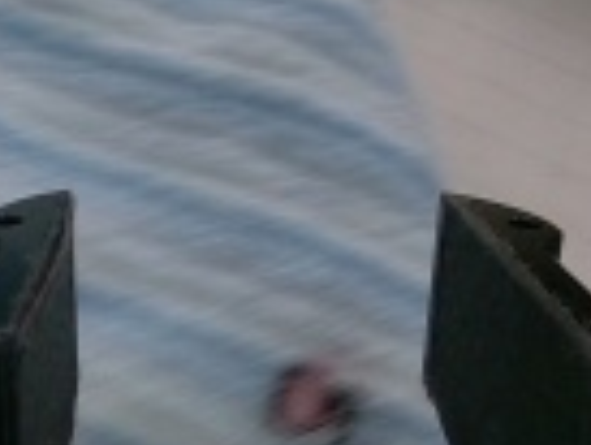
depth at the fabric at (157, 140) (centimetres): 19.1
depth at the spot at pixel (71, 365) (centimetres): 9.9
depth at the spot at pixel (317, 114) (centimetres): 21.1
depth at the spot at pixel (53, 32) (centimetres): 20.5
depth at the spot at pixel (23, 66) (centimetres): 19.5
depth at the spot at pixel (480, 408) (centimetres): 9.8
